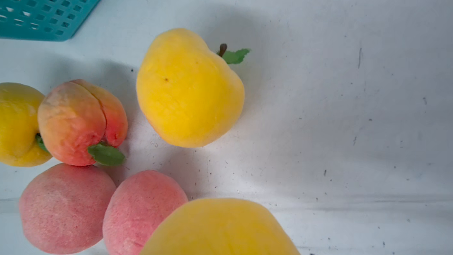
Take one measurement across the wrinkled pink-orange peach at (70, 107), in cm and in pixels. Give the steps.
True size ~ 5.6 cm
Edge pixels: (56, 87), (96, 143)
Size in pixels = sqrt((96 - 56)**2 + (143 - 87)**2) = 69 px
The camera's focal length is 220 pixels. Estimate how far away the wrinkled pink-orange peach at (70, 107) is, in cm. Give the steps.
Depth = focal length * true size / size in pixels = 220 * 5.6 / 69 = 17.9 cm
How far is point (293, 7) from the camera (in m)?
0.172
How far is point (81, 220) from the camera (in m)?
0.184
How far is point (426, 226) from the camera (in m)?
0.157
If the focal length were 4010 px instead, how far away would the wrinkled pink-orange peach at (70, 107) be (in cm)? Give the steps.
Depth = focal length * true size / size in pixels = 4010 * 5.6 / 69 = 325.4 cm
